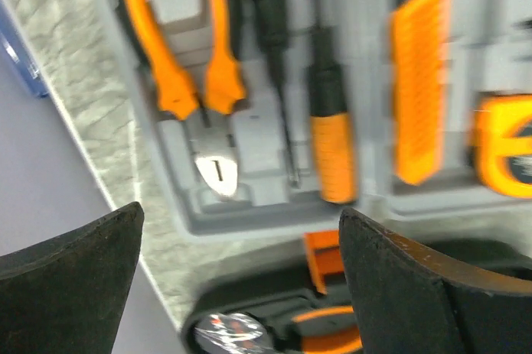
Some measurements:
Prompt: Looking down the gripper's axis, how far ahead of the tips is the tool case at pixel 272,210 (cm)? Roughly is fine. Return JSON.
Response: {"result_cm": 4}

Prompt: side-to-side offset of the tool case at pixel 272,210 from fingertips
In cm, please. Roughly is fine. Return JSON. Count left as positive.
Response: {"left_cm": -2}

